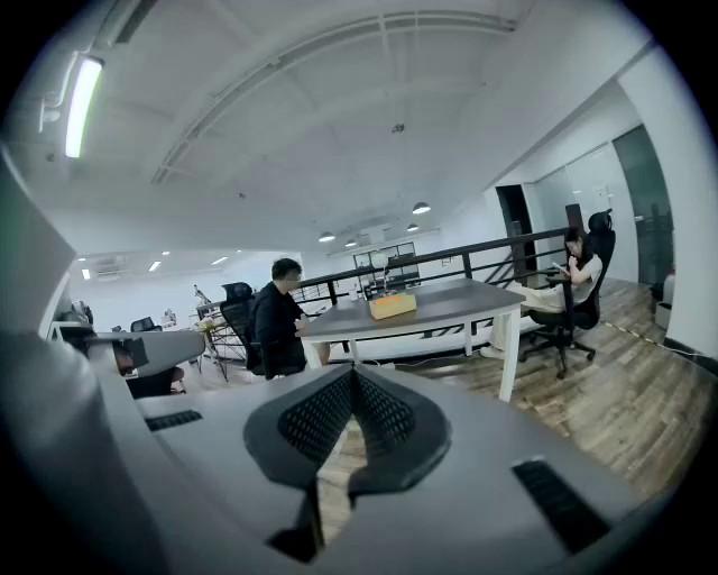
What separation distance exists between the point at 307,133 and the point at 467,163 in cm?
327.5

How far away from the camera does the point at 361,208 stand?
5.18 m

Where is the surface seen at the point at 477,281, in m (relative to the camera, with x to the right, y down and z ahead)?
(0.900, -0.009, 1.106)

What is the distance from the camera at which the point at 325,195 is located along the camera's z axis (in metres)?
4.40

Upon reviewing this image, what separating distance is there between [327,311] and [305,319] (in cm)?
26.0

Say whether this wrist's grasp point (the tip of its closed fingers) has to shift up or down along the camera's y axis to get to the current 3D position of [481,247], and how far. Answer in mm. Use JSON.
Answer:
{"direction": "up", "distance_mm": 380}

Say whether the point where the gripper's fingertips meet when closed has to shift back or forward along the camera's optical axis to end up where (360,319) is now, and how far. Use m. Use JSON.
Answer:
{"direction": "forward", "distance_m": 0.811}

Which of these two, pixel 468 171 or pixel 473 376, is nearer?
pixel 473 376

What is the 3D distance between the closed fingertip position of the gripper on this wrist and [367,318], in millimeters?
823

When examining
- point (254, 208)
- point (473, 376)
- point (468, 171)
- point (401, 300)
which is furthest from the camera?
point (254, 208)

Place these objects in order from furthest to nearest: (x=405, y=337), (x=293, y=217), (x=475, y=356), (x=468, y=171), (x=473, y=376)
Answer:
(x=293, y=217), (x=468, y=171), (x=405, y=337), (x=475, y=356), (x=473, y=376)

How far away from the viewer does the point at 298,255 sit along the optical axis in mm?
6659

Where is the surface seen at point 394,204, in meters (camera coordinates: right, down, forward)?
(1.177, -2.413, 4.932)

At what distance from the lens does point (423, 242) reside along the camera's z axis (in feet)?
22.43

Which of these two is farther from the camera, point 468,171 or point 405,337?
point 468,171

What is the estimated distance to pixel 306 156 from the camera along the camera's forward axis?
2.88 metres

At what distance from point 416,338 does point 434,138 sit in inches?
158.83

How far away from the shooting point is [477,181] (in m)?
2.85

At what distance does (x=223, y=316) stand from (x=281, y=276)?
552 mm

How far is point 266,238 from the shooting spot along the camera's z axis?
4.86 m

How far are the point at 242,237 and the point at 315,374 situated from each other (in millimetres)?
5400

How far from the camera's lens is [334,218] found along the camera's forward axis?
553.8 cm

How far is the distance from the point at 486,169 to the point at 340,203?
12.679ft

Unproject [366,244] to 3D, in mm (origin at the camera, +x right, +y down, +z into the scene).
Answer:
(419, -1636, 7114)

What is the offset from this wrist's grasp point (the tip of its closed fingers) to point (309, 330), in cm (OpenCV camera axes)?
(-25.9, 21.8, 80.7)

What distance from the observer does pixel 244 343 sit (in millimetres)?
1160
